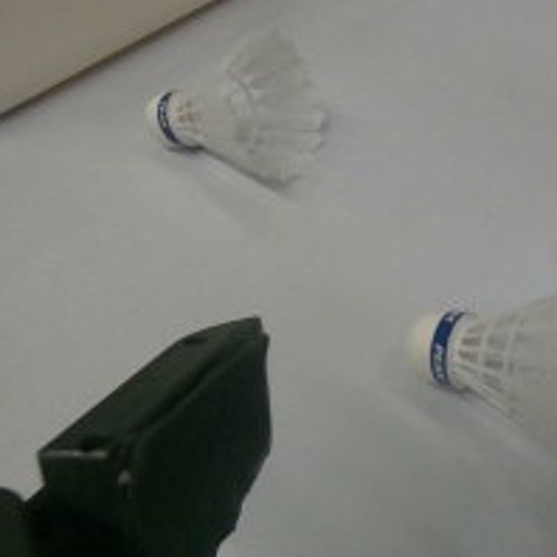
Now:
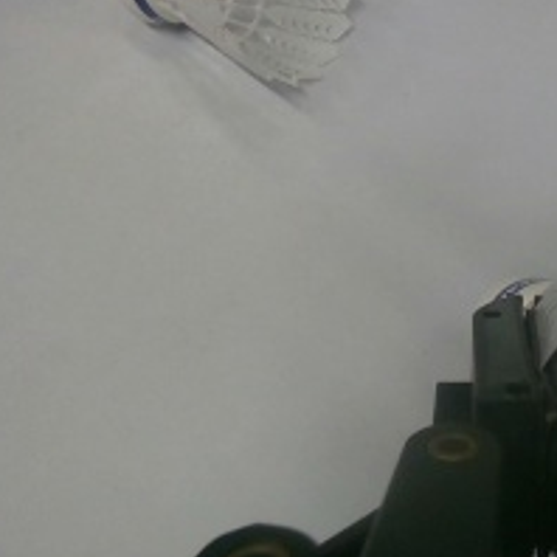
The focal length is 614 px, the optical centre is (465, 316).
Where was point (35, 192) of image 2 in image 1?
[85, 268]
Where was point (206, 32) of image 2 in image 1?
[218, 147]
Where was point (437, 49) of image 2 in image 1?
[388, 151]
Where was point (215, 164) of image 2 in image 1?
[225, 239]
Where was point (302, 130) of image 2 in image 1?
[290, 212]
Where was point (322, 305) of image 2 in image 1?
[311, 326]
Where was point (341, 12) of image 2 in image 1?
[316, 131]
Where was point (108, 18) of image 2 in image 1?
[137, 147]
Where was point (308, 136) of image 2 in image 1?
[295, 215]
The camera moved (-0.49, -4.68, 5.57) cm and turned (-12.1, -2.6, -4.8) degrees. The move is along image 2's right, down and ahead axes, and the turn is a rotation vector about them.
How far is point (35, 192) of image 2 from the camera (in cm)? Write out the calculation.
In image 1: (85, 268)
Lens distortion: small
With the camera's turn undone = (85, 268) rotated by (12.1, 2.6, 4.8) degrees = (117, 105)
Disparity in y = 105 − 192 = -87 px
Pixels from centre = 105 − 316 = -211 px
Depth = (focal length × move down − pixels from centre × move ahead) / disparity = (614 × (-4.68) − (-211) × 5.57) / (-87) = (-2873.52 − (-1175.27)) / (-87) = -1698.25 / (-87) = 19.5 cm
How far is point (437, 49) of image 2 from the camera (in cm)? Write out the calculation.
In image 1: (388, 151)
Lens distortion: small
With the camera's turn undone = (388, 151) rotated by (12.1, 2.6, 4.8) degrees = (432, -3)
Disparity in y = -3 − 49 = -52 px
Pixels from centre = -3 − 316 = -319 px
Depth = (focal length × move down − pixels from centre × move ahead) / disparity = (614 × (-4.68) − (-319) × 5.57) / (-52) = (-2873.52 − (-1776.83)) / (-52) = -1096.69 / (-52) = 21.1 cm
